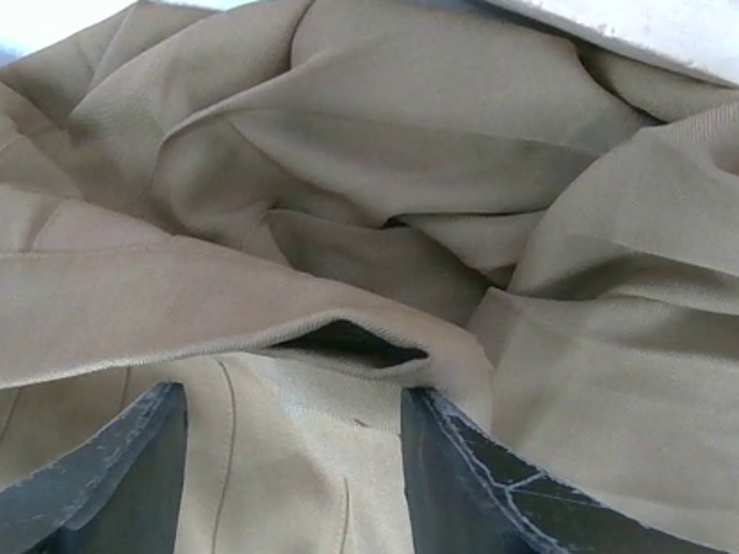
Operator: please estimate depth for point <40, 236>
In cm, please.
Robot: It's roughly 20.4 cm from the lens.
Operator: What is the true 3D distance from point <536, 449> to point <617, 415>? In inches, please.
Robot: Just about 0.9 in.
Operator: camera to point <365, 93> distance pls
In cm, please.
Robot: About 20.2 cm.
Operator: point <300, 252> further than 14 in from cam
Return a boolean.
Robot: false
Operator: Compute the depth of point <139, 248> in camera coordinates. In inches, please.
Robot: 7.7 in.
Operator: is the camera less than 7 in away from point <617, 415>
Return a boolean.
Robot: false
